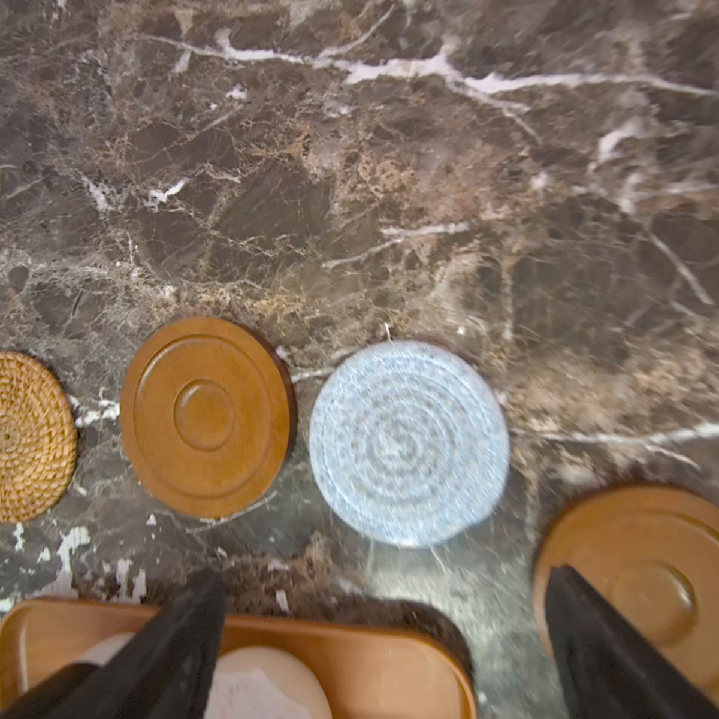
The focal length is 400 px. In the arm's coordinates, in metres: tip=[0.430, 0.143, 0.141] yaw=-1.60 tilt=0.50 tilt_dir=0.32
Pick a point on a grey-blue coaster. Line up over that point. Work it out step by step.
Grey-blue coaster: at (407, 423)
Going straight down, the gripper lands at: (424, 463)
Gap right in the image ≈ -0.009 m
Gap up in the image ≈ 0.019 m
Image right, in the arm's axes = (cos(yaw), sin(yaw)) = (cos(-1.60), sin(-1.60)) = (-0.029, -1.000)
Image up, in the arm's axes = (-sin(yaw), cos(yaw)) = (1.000, -0.029)
Move = gap right · image right + gap up · image up = -0.009 · (-0.029, -1.000) + 0.019 · (1.000, -0.029) = (0.019, 0.008) m
Target = tip + move = (0.430, 0.143) + (0.019, 0.008) = (0.449, 0.151) m
Distance to move = √(0.019² + 0.008²) = 0.021 m
Lined up to begin with (within 0.02 m)? 0.021 ≥ 0.02, so no
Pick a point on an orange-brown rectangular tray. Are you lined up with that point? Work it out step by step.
Orange-brown rectangular tray: at (387, 675)
Going straight down, the gripper lands at: (424, 463)
Gap right in the image ≈ -0.019 m
Gap up in the image ≈ -0.114 m
Image right, in the arm's axes = (cos(yaw), sin(yaw)) = (cos(-1.60), sin(-1.60)) = (-0.029, -1.000)
Image up, in the arm's axes = (-sin(yaw), cos(yaw)) = (1.000, -0.029)
Move = gap right · image right + gap up · image up = -0.019 · (-0.029, -1.000) + (-0.114) · (1.000, -0.029) = (-0.113, 0.022) m
Target = tip + move = (0.430, 0.143) + (-0.113, 0.022) = (0.317, 0.165) m
Distance to move = √((-0.113)² + 0.022²) = 0.115 m
Lined up (within 0.02 m)? 0.115 ≥ 0.02, so no
